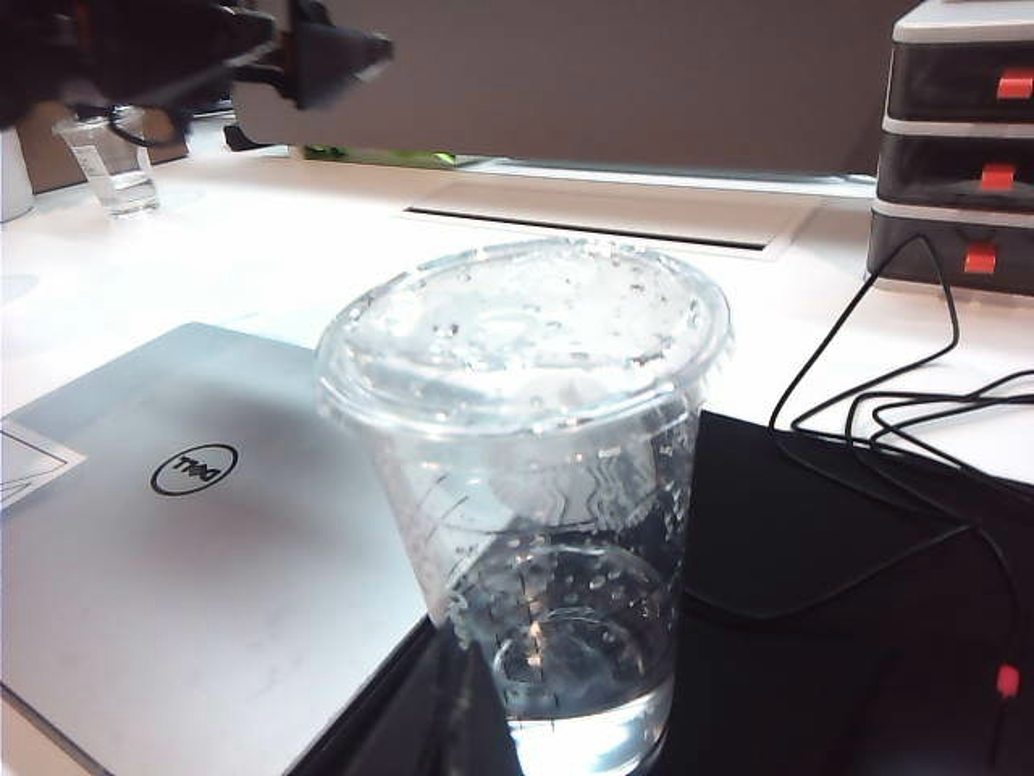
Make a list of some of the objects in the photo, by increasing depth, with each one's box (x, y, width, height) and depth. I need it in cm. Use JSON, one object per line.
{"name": "black desk mat", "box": [294, 414, 740, 362], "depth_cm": 23.7}
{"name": "silver Dell laptop", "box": [2, 325, 421, 451], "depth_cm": 29.7}
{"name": "black cable", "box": [869, 370, 165, 134], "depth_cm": 36.5}
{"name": "computer monitor", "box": [234, 0, 682, 175], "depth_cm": 61.1}

